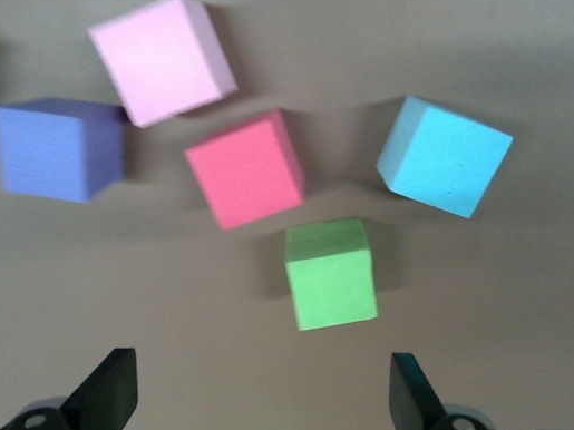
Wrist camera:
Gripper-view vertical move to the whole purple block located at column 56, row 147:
up
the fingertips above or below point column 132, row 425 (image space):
above
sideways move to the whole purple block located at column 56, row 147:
left by 5.8 inches
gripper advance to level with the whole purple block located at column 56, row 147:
5.1 inches
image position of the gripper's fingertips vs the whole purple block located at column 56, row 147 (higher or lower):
lower
